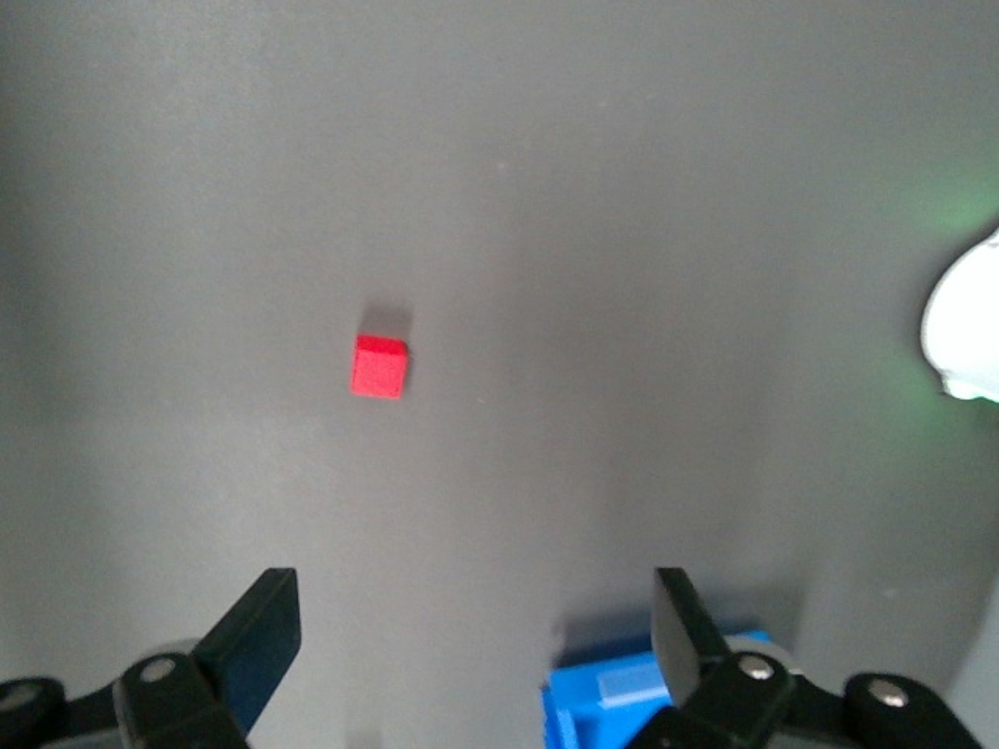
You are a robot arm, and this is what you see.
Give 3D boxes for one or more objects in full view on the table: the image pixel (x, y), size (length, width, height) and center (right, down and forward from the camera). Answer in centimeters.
red cube: [380, 367]; [4.1, 3.9, 3.2]; [-9.3, -0.7, 46.7] cm

